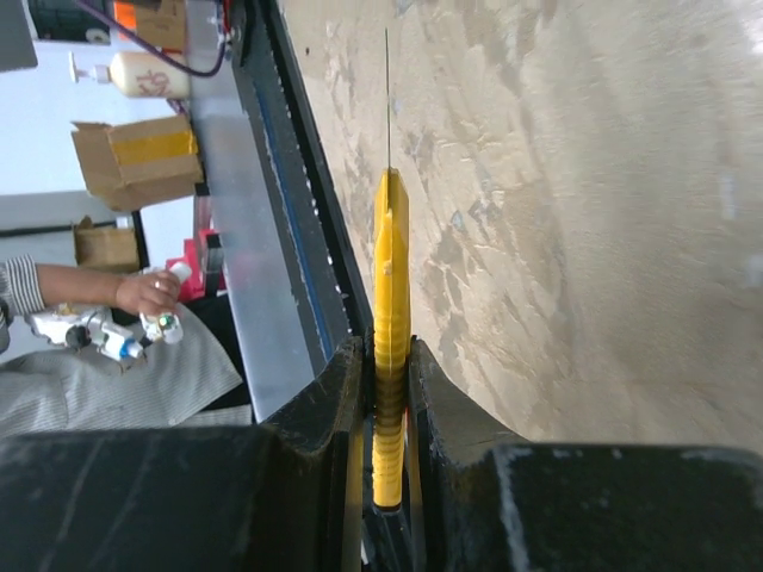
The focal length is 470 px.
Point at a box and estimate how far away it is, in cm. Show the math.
Pixel: (141, 163)
Endpoints: (135, 123), (141, 206)
Apparent size = √((141 - 135)² + (206 - 123)²) = 83 px
Physical size ≈ 15.5 cm
Distance from the camera = focal length × physical size / apparent size = 470 × 15.5 / 83 = 87.8 cm
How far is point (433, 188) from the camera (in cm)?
22.4
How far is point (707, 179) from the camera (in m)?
0.114
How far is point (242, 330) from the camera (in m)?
0.791
